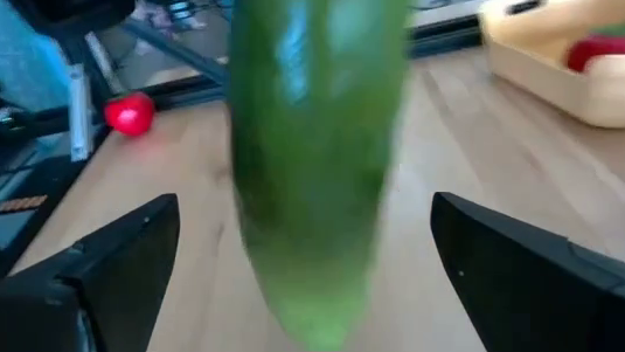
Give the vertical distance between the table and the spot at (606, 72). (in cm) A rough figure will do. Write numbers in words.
Six centimetres
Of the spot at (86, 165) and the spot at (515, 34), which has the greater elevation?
The spot at (515, 34)
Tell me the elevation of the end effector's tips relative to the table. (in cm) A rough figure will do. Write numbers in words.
Seventeen centimetres
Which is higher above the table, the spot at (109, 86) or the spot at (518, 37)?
The spot at (109, 86)
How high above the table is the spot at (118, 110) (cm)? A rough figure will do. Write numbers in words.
Five centimetres
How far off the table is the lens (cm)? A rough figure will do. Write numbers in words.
Twenty-five centimetres
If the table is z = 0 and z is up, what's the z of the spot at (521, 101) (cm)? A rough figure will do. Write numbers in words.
Zero centimetres
